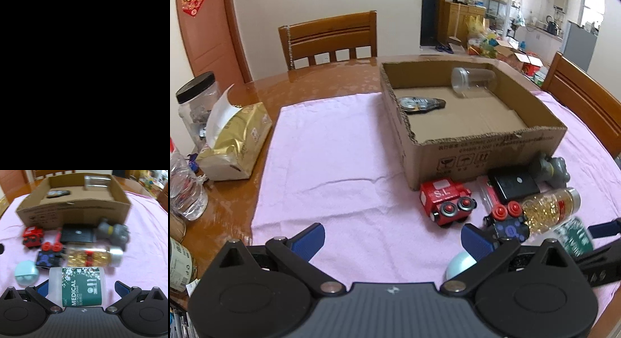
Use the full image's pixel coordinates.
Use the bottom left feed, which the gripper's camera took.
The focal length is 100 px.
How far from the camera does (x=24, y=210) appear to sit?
0.525ft

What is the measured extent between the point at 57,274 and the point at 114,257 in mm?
90

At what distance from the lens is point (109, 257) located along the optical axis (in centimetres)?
14.8

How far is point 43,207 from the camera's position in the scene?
162 millimetres

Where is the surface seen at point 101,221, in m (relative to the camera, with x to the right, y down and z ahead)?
(0.036, -0.066, 0.188)

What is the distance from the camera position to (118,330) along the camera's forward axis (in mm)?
35

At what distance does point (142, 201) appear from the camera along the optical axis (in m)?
0.294

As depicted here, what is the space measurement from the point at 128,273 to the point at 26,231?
0.243m

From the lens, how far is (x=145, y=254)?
7.53 inches

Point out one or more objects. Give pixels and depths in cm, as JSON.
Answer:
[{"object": "mint round case", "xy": [25, 273], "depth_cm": 15.2}, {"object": "cardboard box", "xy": [74, 210], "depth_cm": 17.4}, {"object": "cotton swab jar", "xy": [80, 286], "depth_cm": 10.8}, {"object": "red toy train", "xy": [32, 237], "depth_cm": 17.9}, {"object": "gold-filled bottle", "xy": [93, 257], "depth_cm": 14.6}]

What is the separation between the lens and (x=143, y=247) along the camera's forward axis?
0.200 m

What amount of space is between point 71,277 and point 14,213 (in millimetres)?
349

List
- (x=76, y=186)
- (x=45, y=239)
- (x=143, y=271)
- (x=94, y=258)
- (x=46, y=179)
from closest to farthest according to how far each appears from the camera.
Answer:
(x=94, y=258)
(x=143, y=271)
(x=45, y=239)
(x=46, y=179)
(x=76, y=186)

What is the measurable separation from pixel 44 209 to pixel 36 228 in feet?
0.165

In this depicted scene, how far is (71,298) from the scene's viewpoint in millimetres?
101

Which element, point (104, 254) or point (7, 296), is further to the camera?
point (104, 254)

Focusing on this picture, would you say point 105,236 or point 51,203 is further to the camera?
point 105,236

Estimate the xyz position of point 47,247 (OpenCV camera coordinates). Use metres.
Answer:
(-0.067, -0.012, 0.169)
